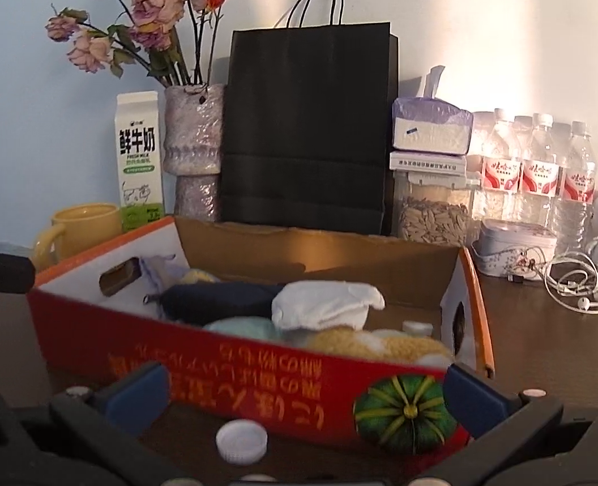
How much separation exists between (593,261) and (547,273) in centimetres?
13.9

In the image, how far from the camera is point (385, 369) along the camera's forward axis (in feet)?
0.661

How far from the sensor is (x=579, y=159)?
0.519 metres

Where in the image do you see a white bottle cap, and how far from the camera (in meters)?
[242, 442], 0.223 meters

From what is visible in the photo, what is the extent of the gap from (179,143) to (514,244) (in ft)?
1.710

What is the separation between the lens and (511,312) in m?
0.414

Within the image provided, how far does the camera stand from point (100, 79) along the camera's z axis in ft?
2.715

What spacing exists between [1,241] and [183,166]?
3.006 ft

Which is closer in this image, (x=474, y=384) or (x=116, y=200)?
(x=474, y=384)

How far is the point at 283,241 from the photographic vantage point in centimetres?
44.9

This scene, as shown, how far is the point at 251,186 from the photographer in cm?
64.1

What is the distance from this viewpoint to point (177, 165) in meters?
0.658

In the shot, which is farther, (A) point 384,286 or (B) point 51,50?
(B) point 51,50

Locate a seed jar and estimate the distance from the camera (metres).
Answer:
(431, 209), 0.546 metres

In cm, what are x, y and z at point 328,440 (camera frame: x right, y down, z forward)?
(1.7, 11.6, 22.8)

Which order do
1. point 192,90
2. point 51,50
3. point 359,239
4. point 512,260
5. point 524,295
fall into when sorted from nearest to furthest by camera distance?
point 359,239
point 524,295
point 512,260
point 192,90
point 51,50

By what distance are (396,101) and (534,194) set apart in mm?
254

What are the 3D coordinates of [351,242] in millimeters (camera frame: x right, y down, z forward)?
(54, 0, 426)

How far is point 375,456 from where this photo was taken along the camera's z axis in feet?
0.731
